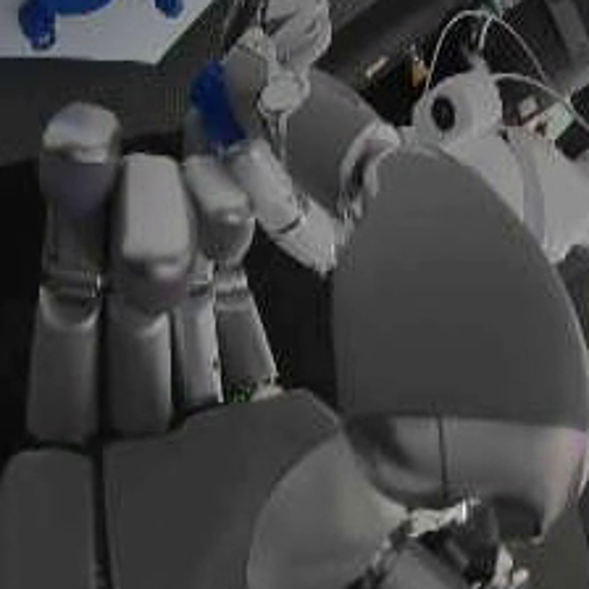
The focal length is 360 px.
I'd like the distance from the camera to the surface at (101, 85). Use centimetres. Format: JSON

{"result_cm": 28}

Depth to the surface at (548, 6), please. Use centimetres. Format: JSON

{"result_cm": 79}

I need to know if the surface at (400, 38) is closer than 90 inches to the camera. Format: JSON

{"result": true}

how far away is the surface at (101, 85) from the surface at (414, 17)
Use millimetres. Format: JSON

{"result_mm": 1339}

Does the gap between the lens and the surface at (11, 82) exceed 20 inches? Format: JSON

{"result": false}

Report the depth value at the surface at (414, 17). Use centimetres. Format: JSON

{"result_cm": 118}

